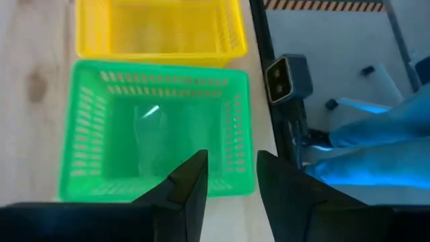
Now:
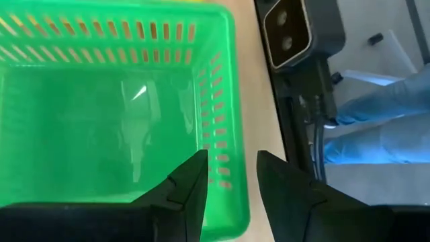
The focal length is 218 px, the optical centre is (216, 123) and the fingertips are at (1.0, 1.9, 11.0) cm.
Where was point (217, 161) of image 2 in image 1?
[236, 156]
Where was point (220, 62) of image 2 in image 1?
[240, 100]
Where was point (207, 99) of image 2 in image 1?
[231, 120]
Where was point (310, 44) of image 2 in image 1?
[292, 91]
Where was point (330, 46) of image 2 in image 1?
[303, 93]
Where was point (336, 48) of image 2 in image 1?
[308, 94]
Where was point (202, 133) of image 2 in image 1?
[226, 140]
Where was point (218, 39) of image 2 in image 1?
[238, 88]
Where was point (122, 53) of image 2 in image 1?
[180, 91]
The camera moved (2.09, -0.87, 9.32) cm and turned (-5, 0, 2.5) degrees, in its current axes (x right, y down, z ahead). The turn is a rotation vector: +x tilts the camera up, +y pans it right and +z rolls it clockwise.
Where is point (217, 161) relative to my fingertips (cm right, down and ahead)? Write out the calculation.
Same point in image 1: (236, 156)
Lens distortion: small
Without the rotation = (236, 156) rotated by (5, 0, -2.5) degrees = (237, 136)
Parallax in y = 136 − 161 = -25 px
Pixels from centre = 136 − 123 = 13 px
Depth = (focal length × move down − pixels from centre × move ahead) ÷ parallax = (218 × (-0.87) − 13 × 9.32) ÷ (-25) = (-189.66 − 121.16) ÷ (-25) = -310.82 ÷ (-25) = 12.4 cm
Right of the camera = (x − centre x) × depth ÷ focal length = (217 − 216) × 12.4 ÷ 218 = 0.1 cm
Down from the camera = (y − centre y) × depth ÷ focal length = (161 − 123) × 12.4 ÷ 218 = 2.2 cm
Offset = (right, down, depth) − fingertips = (0.1, 2.2, 12.4) − (1.0, 1.9, 11.0) = (-0.9, 0.3, 1.4) cm
Between the fingers? maybe
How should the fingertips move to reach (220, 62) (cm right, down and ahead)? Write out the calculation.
Same point in image 1: (240, 100)
Lens distortion: small
Without the rotation = (240, 100) rotated by (5, 0, -2.5) degrees = (239, 79)
Parallax in x = 239 − 220 = 19 px
Pixels from centre = 239 − 216 = 23 px
Depth = (focal length × move right − pixels from centre × move ahead) ÷ parallax = (218 × 2.09 − 23 × 9.32) ÷ 19 = (455.62 − 214.36) ÷ 19 = 241.26 ÷ 19 = 12.7 cm
Right of the camera = (x − centre x) × depth ÷ focal length = (220 − 216) × 12.7 ÷ 218 = 0.2 cm
Down from the camera = (y − centre y) × depth ÷ focal length = (62 − 123) × 12.7 ÷ 218 = -3.6 cm
Offset = (right, down, depth) − fingertips = (0.2, -3.6, 12.7) − (1.0, 1.9, 11.0) = (-0.8, -5.5, 1.7) cm
Between the fingers? no
